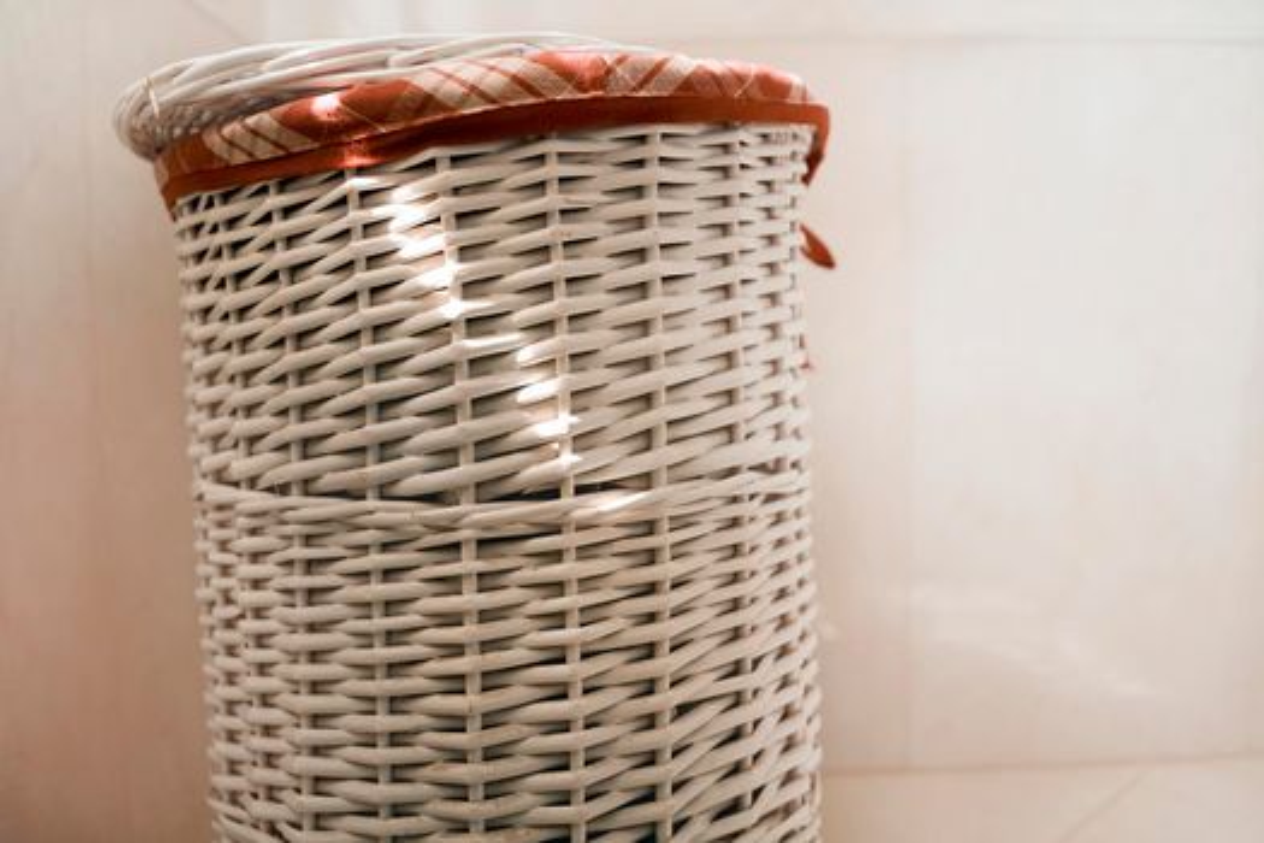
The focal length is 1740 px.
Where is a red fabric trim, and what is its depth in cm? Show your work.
Pixel: (480, 128)
Opposite edges: (167, 167), (827, 109)
Size in the image = √((827 - 167)² + (167 - 109)²) = 663 px
Physical size ≈ 37.2 cm
Distance = focal length × physical size / size in the image = 1740 × 37.2 / 663 = 97.6 cm
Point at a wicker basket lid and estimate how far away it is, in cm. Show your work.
Pixel: (424, 102)
Opposite edges: (116, 121), (800, 83)
Size in the image = √((800 - 116)² + (121 - 83)²) = 685 px
Physical size ≈ 38.8 cm
Distance = focal length × physical size / size in the image = 1740 × 38.8 / 685 = 98.6 cm
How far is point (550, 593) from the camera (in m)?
1.002
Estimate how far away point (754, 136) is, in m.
1.043
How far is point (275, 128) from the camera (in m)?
0.992
